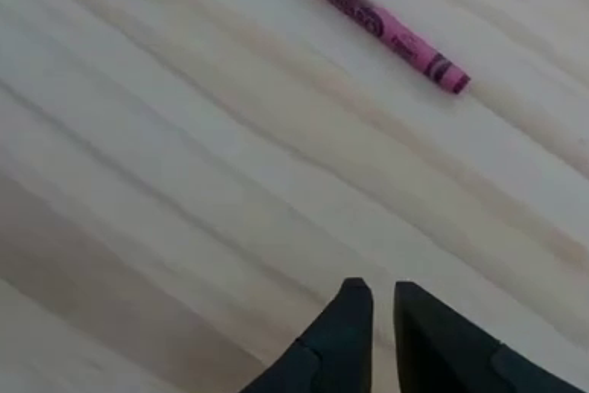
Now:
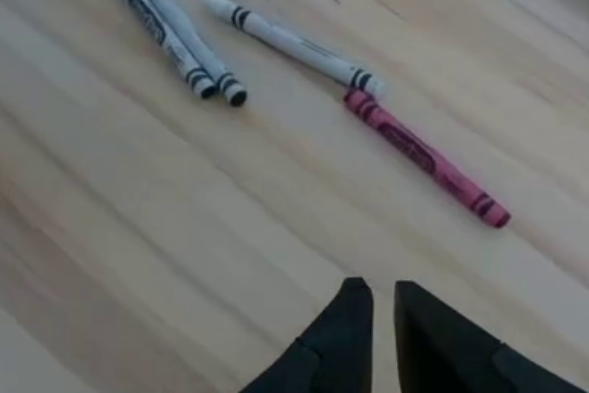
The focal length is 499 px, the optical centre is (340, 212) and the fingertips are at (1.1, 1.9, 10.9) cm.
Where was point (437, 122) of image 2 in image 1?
out of view
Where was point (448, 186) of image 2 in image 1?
[399, 49]
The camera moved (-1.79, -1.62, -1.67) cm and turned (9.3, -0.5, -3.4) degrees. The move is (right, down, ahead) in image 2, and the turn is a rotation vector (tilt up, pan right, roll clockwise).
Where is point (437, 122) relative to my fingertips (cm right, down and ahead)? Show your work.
In image 1: out of view, so can't triangulate
Depth by eye ≈ 20.8 cm
Right of the camera = (x − centre x) × depth / focal length = (437 − 340) × 20.8 / 499 = 4.0 cm
Down from the camera = (y − centre y) × depth / focal length = (122 − 212) × 20.8 / 499 = -3.8 cm
Offset = (right, down, depth) − fingertips = (4.0, -3.8, 20.8) − (1.1, 1.9, 10.9) = (2.9, -5.7, 9.9) cm
Is that point where the fingertips would close? no
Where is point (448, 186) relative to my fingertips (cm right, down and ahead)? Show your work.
In image 1: (399, 49)
Lens distortion: small
With the camera's turn undone = (399, 49) rotated by (-9.3, 0.5, 3.4) degrees = (408, 138)
Shift in y = 138 − 186 = -48 px
Pixels from centre = 138 − 212 = -74 px
Depth = (focal length × move down − pixels from centre × move ahead) / shift = (499 × (-1.62) − (-74) × (-1.67)) / (-48) = (-808.38 − 123.58) / (-48) = -931.96 / (-48) = 19.4 cm
Right of the camera = (x − centre x) × depth / focal length = (448 − 340) × 19.4 / 499 = 4.2 cm
Down from the camera = (y − centre y) × depth / focal length = (186 − 212) × 19.4 / 499 = -1.0 cm
Offset = (right, down, depth) − fingertips = (4.2, -1.0, 19.4) − (1.1, 1.9, 10.9) = (3.1, -2.9, 8.5) cm
Is that point where the fingertips would close? no
